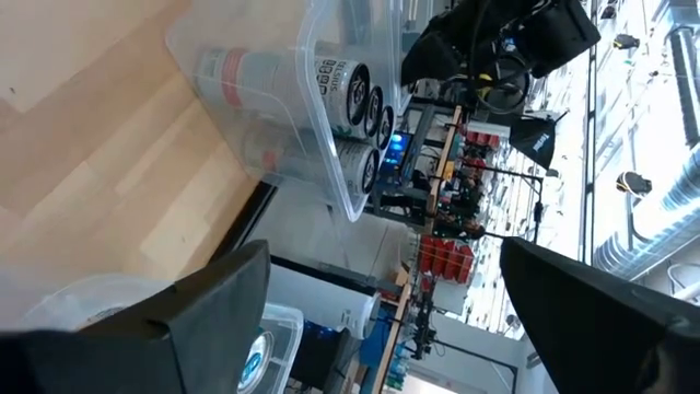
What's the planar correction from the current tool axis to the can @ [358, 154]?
Right 0.3 cm and down 3.8 cm.
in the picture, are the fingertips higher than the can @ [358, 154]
Nope.
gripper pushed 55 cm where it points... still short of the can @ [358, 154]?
Nope.
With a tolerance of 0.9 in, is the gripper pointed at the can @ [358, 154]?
Nope.
